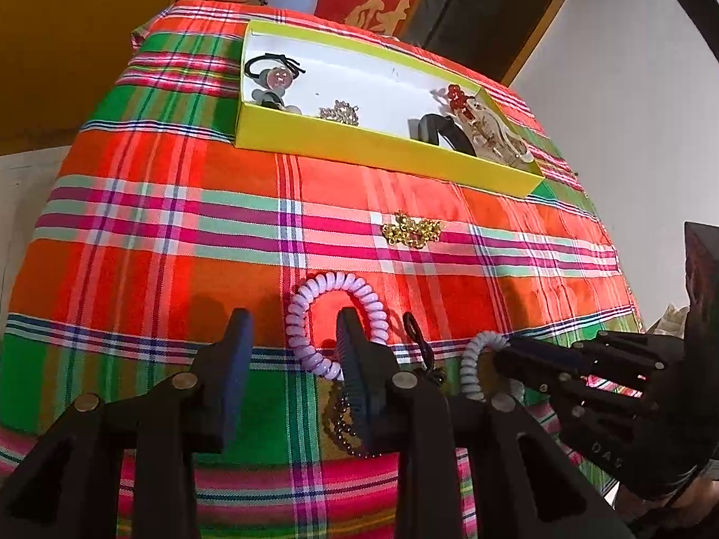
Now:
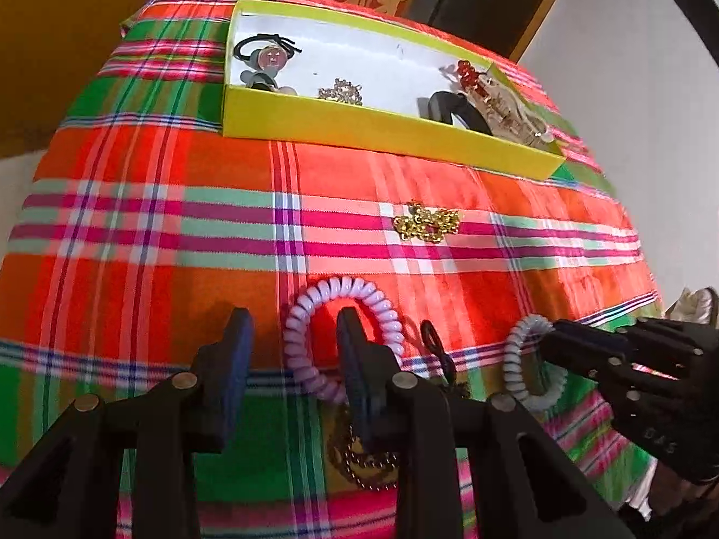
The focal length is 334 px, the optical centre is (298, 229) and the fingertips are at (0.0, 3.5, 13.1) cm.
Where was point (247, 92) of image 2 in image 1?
[259, 109]
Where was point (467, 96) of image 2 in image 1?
[455, 119]
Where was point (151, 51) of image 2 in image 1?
[167, 63]
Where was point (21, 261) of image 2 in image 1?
[50, 247]
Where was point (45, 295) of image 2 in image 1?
[73, 277]
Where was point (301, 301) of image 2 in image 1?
[301, 291]
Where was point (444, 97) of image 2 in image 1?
[433, 119]
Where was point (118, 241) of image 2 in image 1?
[142, 234]
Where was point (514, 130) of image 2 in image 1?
[497, 150]
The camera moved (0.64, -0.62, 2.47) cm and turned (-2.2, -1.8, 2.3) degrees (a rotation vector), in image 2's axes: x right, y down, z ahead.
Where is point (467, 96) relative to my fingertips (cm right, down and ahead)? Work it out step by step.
Same point in image 1: (455, 119)
Lens distortion: too large to triangulate
Depth by eye: about 27.2 cm
Right of the camera: about 16.2 cm
Down from the camera: about -12.7 cm
Offset = (right, down, depth) - fingertips = (16.2, -12.7, 27.2) - (0.0, 3.5, 13.1) = (16.2, -16.2, 14.1) cm
Would closing now pinch that exact spot? no
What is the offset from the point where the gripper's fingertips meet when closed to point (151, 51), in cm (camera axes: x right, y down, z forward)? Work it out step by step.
Same point in image 1: (167, 63)
Lens distortion: too large to triangulate
Depth by eye: about 21.7 cm
Right of the camera: about -11.5 cm
Down from the camera: about -13.9 cm
Offset = (right, down, depth) - fingertips = (-11.5, -13.9, 21.7) - (0.0, 3.5, 13.1) = (-11.5, -17.4, 8.6) cm
Would closing now pinch that exact spot? no
